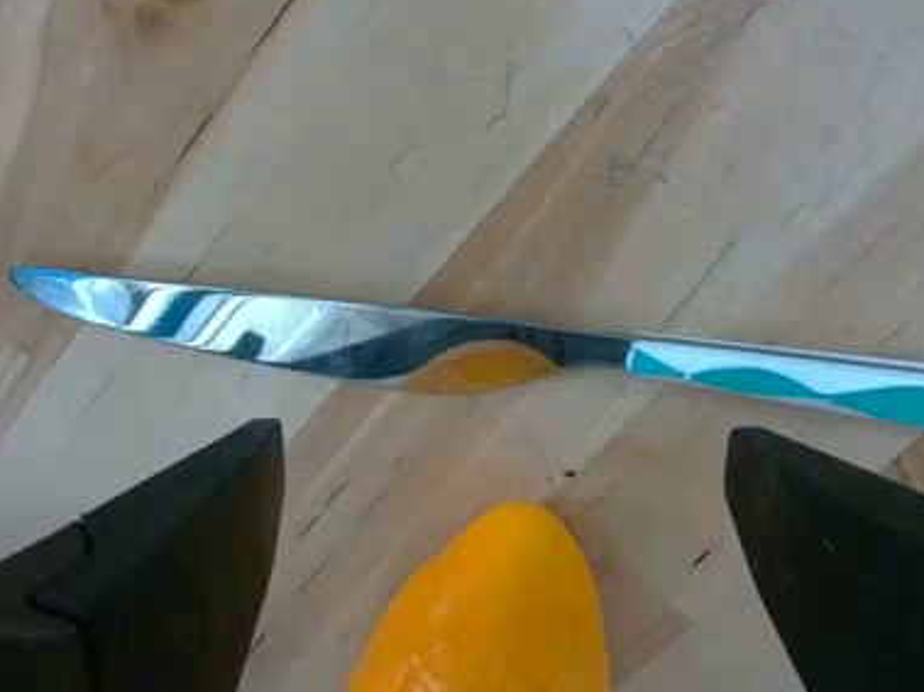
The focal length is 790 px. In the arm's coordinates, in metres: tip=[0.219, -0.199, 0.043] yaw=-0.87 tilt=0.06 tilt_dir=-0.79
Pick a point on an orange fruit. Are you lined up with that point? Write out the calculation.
Orange fruit: at (477, 634)
Spot straight below the gripper: (478, 350)
Error right in the image: about -0.003 m
Error up in the image: about -0.034 m
Image right, in the arm's axes = (cos(yaw), sin(yaw)) = (cos(-0.87), sin(-0.87)) = (0.645, -0.764)
Image up, in the arm's axes = (-sin(yaw), cos(yaw)) = (0.764, 0.645)
Move = error right * image right + error up * image up = -0.003 * (0.645, -0.764) + (-0.034) * (0.764, 0.645) = (-0.028, -0.020) m
New position = tip + move = (0.219, -0.199) + (-0.028, -0.020) = (0.191, -0.219) m
Length of the move = sqrt((-0.028)^2 + (-0.020)^2) = 0.034 m
Lined up (within 0.02 m)? 0.034 >= 0.02, so no
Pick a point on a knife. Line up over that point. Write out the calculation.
Knife: at (624, 355)
Spot straight below the gripper: (478, 350)
Error right in the image: about 0.027 m
Error up in the image: about -0.001 m
Image right, in the arm's axes = (cos(yaw), sin(yaw)) = (cos(-0.87), sin(-0.87)) = (0.645, -0.764)
Image up, in the arm's axes = (-sin(yaw), cos(yaw)) = (0.764, 0.645)
Move = error right * image right + error up * image up = 0.027 * (0.645, -0.764) + (-0.001) * (0.764, 0.645) = (0.017, -0.021) m
New position = tip + move = (0.219, -0.199) + (0.017, -0.021) = (0.236, -0.220) m
Length of the move = sqrt(0.017^2 + (-0.021)^2) = 0.027 m
Lined up before the move (within 0.02 m)? 0.027 >= 0.02, so no
